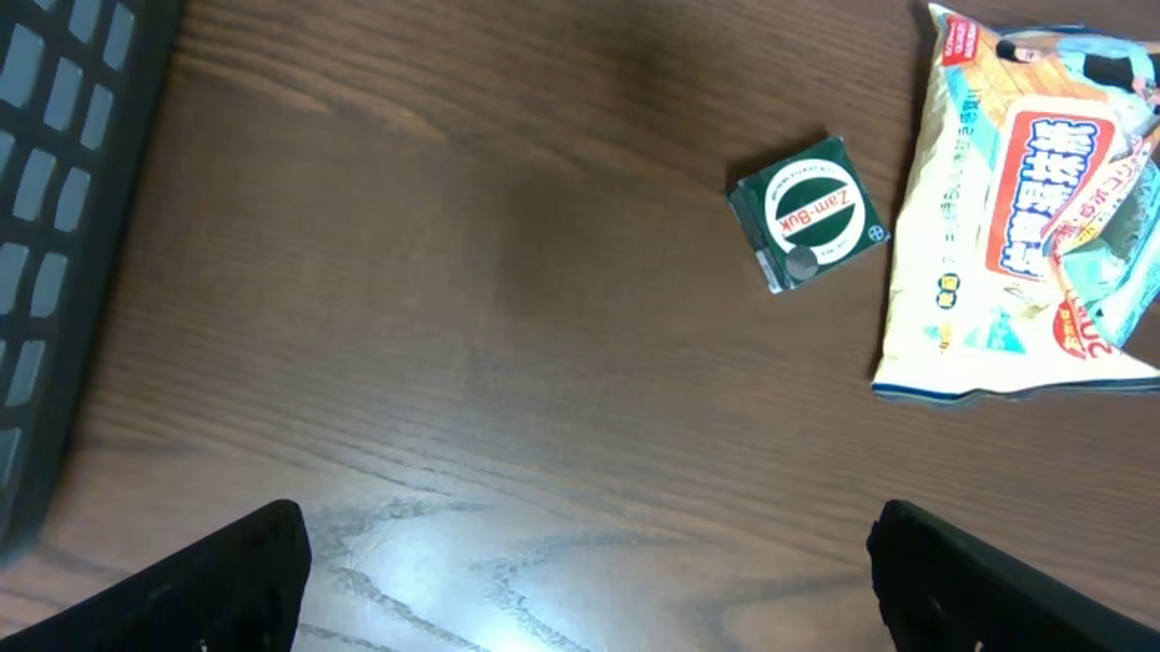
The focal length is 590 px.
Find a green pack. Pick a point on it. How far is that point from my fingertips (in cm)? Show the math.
Where the fingertips would meet: at (578, 535), depth ≈ 9.5 cm
Green pack: at (803, 207), depth ≈ 30.4 cm
Forward = object depth − fingertip depth = 30.4 − 9.5 = 20.9 cm
Right of the fingertips ≈ 11.5 cm
Down from the fingertips ≈ -9.6 cm
Straight-line distance = √(forward² + right² + down²) = √(20.9² + 11.5² + (-9.6)²) = 25.7 cm
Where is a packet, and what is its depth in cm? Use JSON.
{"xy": [1024, 283], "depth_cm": 29.6}
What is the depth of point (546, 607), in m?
0.301
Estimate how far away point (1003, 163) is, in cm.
29.4
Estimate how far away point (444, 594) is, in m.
0.294
